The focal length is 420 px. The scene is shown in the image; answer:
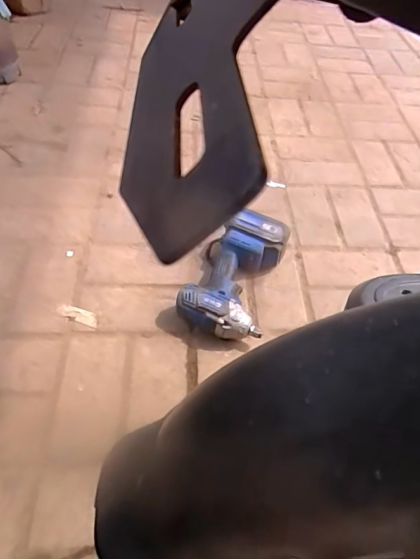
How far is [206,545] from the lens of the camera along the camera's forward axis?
227 millimetres

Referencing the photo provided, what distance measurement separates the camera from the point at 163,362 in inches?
26.11

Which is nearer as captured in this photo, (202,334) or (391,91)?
(202,334)

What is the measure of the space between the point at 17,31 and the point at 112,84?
17.42 inches

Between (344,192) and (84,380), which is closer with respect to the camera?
(84,380)

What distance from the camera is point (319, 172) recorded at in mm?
979

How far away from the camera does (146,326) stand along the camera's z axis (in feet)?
2.31

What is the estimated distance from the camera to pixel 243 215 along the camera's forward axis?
2.502 ft

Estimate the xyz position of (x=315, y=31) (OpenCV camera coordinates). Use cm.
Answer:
(38.9, -91.5, 152.1)

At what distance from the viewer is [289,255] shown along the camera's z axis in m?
0.80

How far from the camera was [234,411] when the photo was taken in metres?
0.23

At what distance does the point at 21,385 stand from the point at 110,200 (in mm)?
402

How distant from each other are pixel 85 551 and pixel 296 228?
2.075 feet

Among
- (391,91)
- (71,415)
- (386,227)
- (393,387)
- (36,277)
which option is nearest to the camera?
(393,387)

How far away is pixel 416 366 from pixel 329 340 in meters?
0.04

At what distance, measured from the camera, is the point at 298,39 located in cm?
150.3

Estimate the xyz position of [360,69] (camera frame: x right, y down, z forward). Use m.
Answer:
(0.476, -0.666, 1.296)

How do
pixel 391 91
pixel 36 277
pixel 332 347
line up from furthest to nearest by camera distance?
pixel 391 91, pixel 36 277, pixel 332 347

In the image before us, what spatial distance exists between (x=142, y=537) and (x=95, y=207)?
702mm

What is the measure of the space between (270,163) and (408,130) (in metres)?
0.43

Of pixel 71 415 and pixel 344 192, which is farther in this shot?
pixel 344 192

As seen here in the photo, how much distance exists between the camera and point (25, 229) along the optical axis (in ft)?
2.67

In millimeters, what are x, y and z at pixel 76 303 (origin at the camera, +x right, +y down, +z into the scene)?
(-224, 41, 721)
